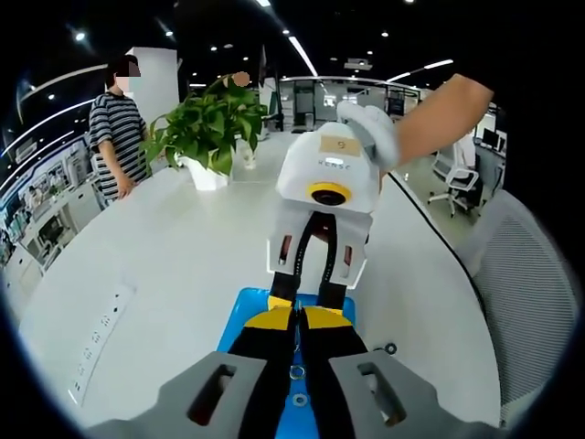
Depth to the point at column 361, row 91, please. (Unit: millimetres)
approx. 4328 millimetres
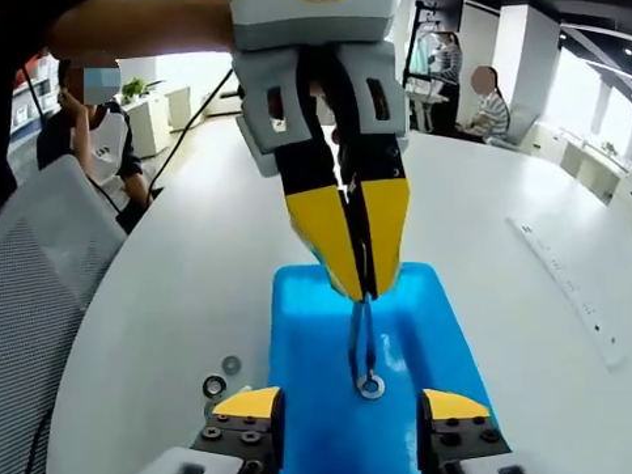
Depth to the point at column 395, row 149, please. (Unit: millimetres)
approx. 111 millimetres
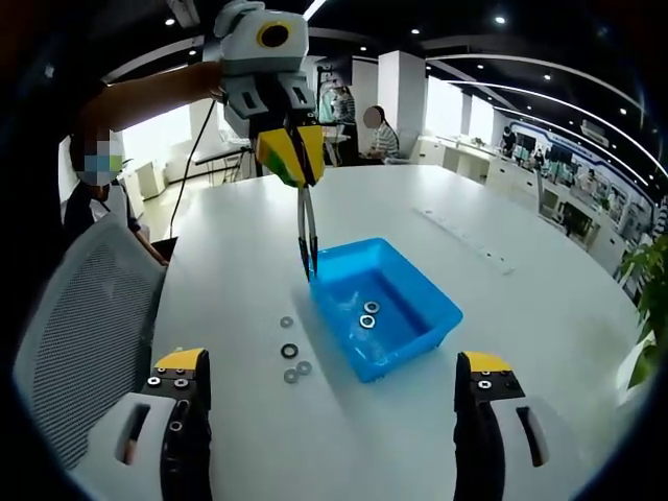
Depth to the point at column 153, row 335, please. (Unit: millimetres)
approx. 206 millimetres
